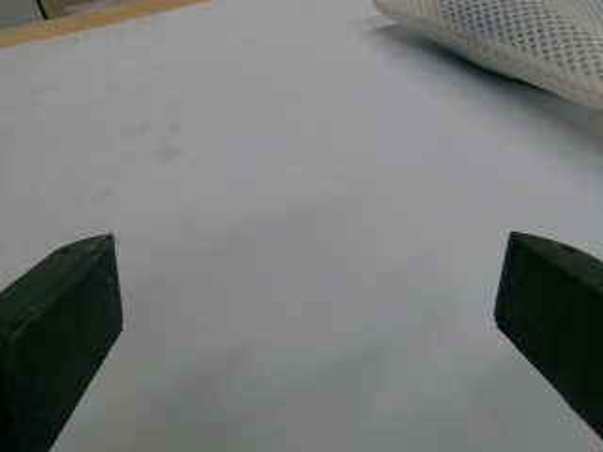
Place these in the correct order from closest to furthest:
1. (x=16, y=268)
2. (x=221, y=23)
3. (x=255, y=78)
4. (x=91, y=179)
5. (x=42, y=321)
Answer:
(x=42, y=321)
(x=16, y=268)
(x=91, y=179)
(x=255, y=78)
(x=221, y=23)

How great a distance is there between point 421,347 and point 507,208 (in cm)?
7.4

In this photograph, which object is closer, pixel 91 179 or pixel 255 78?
pixel 91 179

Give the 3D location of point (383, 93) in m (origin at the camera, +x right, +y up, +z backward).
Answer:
(0.044, 0.072, -0.227)

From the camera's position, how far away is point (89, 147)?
19.7 centimetres

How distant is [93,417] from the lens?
11.2cm

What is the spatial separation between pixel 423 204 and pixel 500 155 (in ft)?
0.16

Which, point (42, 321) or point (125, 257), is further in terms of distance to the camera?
point (125, 257)

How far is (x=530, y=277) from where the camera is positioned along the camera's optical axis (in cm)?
8.7

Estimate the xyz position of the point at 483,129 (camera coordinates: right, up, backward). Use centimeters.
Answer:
(8.6, 4.7, -20.4)

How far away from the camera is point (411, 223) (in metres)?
0.16

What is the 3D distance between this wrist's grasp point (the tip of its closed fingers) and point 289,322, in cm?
3.1

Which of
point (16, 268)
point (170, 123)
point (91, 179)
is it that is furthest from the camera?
point (170, 123)

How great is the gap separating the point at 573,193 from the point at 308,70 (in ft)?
0.49

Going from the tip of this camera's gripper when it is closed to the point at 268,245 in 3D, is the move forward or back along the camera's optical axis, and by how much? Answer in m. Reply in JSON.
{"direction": "forward", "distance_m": 0.041}

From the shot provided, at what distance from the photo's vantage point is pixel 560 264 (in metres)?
0.08

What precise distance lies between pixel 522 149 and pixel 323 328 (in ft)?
0.42

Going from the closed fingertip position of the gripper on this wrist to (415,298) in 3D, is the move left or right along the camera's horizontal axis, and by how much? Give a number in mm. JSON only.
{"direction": "right", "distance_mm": 39}

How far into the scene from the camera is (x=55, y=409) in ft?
0.22

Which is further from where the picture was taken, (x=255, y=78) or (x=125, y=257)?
(x=255, y=78)

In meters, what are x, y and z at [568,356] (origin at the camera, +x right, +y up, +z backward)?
(0.049, -0.024, -0.080)

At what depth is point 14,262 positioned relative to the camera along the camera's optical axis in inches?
5.84

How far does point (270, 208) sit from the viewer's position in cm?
16.8

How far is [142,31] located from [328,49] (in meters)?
0.14

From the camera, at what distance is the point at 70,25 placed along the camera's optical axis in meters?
0.31

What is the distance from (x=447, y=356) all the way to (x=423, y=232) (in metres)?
0.05

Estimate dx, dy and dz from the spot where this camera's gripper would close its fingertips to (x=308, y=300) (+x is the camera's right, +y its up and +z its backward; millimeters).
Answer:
(3, -18, -25)
